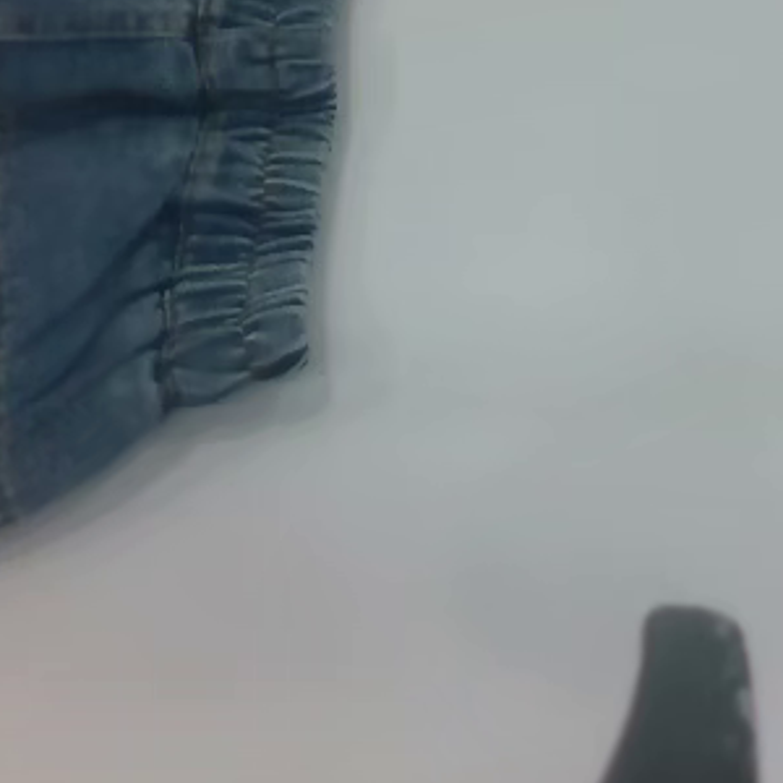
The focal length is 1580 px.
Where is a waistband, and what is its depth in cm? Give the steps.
Location: (259, 118)
Edges: (206, 121), (330, 136)
Apparent size = √((330 - 206)² + (136 - 121)²) = 125 px
Physical size ≈ 4.1 cm
Depth = focal length × physical size / apparent size = 1580 × 4.1 / 125 = 51.8 cm
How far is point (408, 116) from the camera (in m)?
0.53
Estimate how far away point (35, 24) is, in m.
0.53
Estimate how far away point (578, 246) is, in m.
0.50
